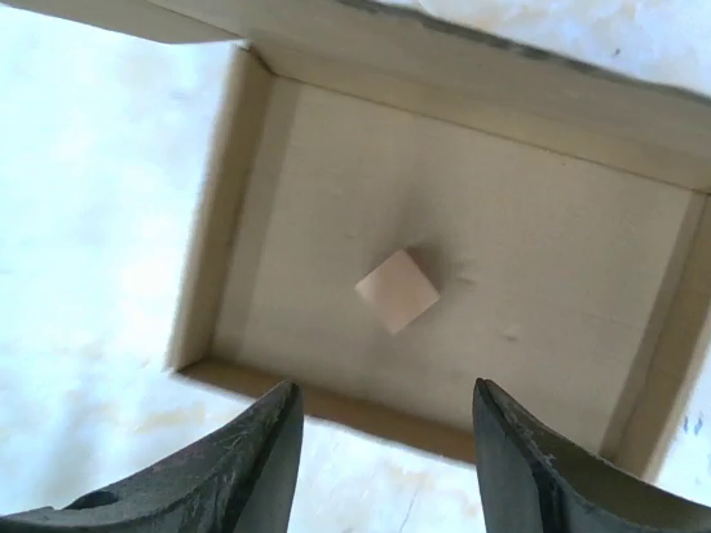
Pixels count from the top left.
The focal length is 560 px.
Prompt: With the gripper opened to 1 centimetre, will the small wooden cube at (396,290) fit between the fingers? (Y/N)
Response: N.

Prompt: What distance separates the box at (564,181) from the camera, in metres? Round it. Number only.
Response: 0.24

